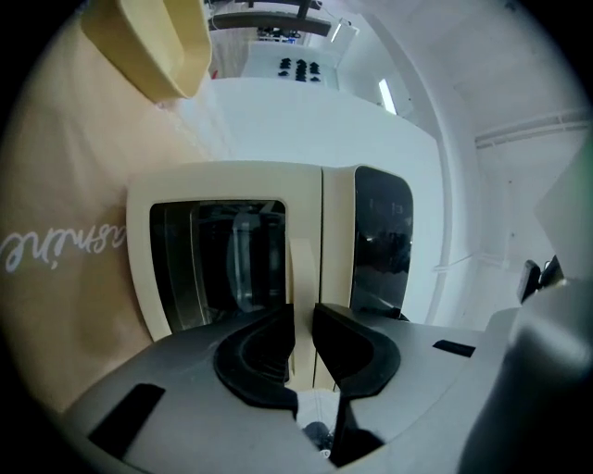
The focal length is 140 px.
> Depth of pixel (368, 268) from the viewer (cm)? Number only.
11
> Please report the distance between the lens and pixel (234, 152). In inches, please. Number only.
17
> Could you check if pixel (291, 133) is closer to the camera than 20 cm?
Nope.
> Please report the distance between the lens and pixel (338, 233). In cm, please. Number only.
11
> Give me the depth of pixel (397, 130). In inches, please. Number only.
24
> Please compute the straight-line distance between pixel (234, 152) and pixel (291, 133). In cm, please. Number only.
25
